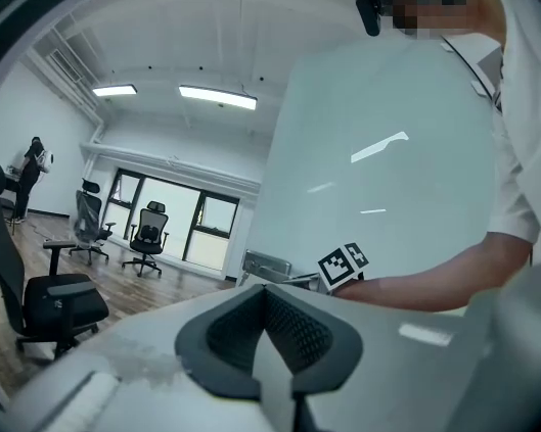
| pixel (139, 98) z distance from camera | 210cm. |
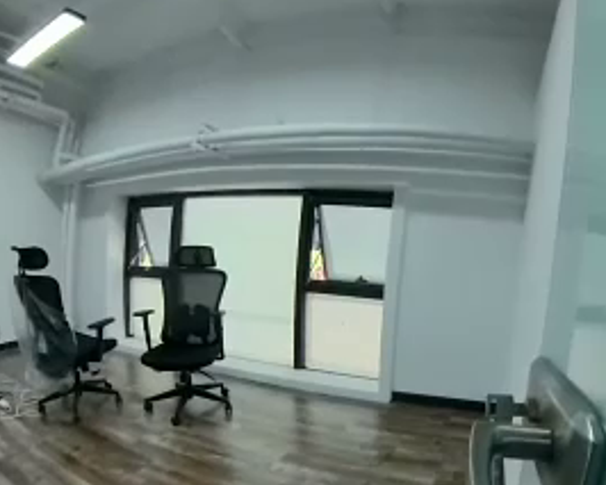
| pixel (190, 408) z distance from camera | 252cm. |
